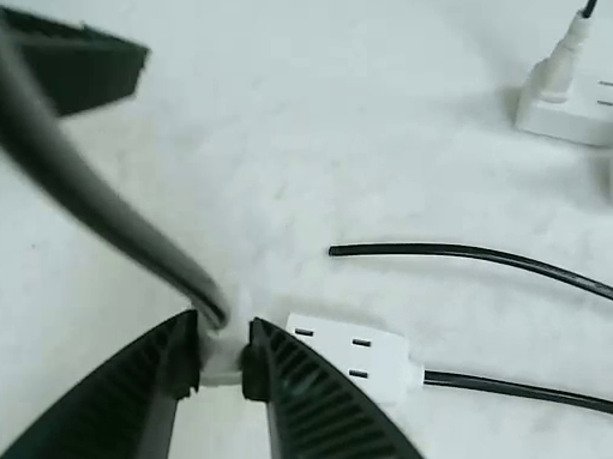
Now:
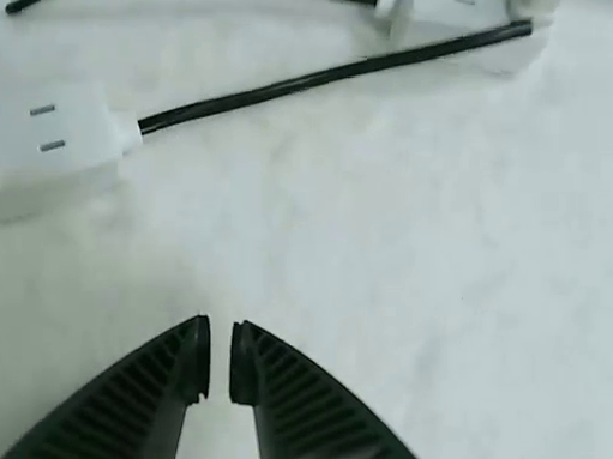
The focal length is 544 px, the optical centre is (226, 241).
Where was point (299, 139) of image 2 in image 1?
[562, 425]
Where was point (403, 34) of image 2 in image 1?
out of view
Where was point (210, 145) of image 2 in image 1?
[481, 409]
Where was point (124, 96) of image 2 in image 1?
[413, 347]
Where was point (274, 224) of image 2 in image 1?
out of view
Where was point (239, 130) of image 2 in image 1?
[508, 402]
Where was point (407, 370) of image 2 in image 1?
out of view
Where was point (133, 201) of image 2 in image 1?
hidden
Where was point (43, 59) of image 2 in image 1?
[353, 300]
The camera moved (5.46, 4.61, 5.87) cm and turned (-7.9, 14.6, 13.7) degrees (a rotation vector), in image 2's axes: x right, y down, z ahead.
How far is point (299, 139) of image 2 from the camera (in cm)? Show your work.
Same point in image 1: (562, 425)
Lens distortion: small
Without the rotation = (562, 425) rotated by (7.9, -14.6, -13.7) degrees = (408, 272)
Parallax in y = 272 - 139 = 133 px
Pixels from centre = 272 - 241 = 31 px
Depth = (focal length × move down - pixels from centre × move ahead) / parallax = (544 × 4.61 - 31 × 5.87) / 133 = (2507.84 - 181.97) / 133 = 2325.87 / 133 = 17.5 cm
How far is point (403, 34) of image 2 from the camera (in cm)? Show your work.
Same point in image 1: out of view, so can't triangulate
Depth by eye ≈ 18.5 cm
